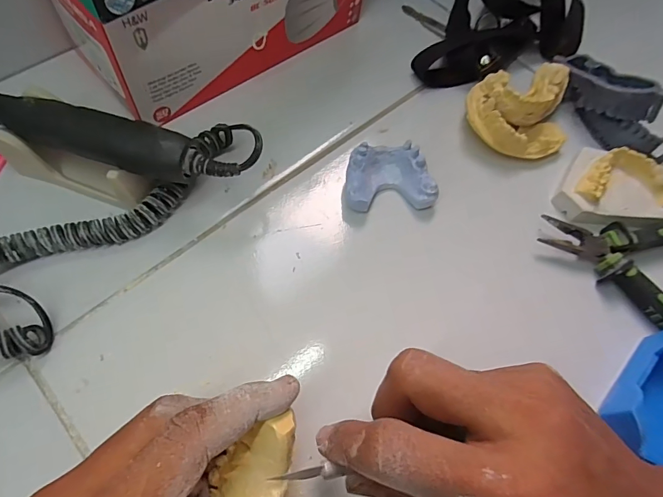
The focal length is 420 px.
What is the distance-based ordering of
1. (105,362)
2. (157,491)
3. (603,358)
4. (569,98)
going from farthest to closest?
(569,98) > (603,358) > (105,362) > (157,491)

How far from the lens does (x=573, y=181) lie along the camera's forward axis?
0.290 m

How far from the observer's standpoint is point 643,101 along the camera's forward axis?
29.2 cm

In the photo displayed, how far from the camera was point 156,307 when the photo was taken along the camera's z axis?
0.780 ft

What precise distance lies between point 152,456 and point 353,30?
1.102 feet

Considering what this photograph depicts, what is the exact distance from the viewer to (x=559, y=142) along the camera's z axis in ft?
1.003

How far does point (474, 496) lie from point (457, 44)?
300mm

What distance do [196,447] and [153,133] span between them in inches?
6.47

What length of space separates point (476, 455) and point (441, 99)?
25.4cm

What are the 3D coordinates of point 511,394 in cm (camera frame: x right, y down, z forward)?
(6.8, 5.6, 16.3)

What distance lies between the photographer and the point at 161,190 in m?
0.253

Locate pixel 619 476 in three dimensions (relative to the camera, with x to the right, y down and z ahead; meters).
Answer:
(0.104, 0.083, 0.156)

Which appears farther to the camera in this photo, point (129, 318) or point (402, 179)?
point (402, 179)

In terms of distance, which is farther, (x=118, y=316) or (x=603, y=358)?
(x=603, y=358)

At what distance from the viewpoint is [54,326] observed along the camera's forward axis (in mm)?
221

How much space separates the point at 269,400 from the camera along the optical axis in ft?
0.542

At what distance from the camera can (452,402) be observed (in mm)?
166

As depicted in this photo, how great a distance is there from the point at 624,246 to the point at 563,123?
0.355ft

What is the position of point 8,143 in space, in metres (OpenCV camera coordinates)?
(-0.187, -0.060, 0.236)

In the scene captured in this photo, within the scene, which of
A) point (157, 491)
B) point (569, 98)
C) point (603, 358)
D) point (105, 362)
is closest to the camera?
point (157, 491)

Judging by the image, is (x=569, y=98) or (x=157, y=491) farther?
(x=569, y=98)

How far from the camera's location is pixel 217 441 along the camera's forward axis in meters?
0.147

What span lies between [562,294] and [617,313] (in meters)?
0.030
